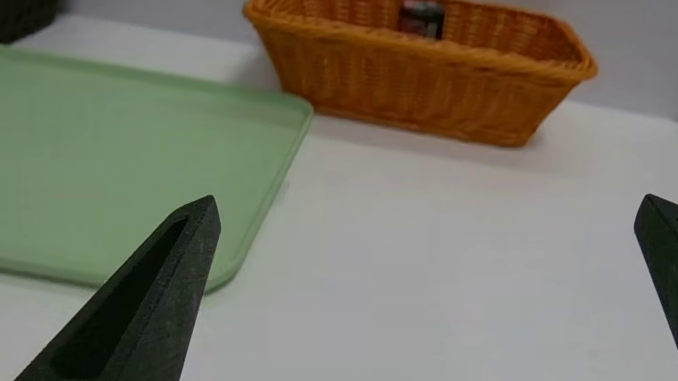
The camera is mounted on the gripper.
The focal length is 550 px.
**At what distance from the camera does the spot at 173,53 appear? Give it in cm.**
About 59.6 cm from the camera.

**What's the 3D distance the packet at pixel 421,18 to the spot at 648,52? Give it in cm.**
Looks like 27.6 cm.

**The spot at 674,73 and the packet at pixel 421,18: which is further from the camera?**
The spot at 674,73 is deeper.

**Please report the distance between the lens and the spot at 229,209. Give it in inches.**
13.9 in from the camera.

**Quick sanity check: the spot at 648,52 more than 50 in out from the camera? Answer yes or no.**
no

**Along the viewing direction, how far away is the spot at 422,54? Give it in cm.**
42.4 cm, roughly.

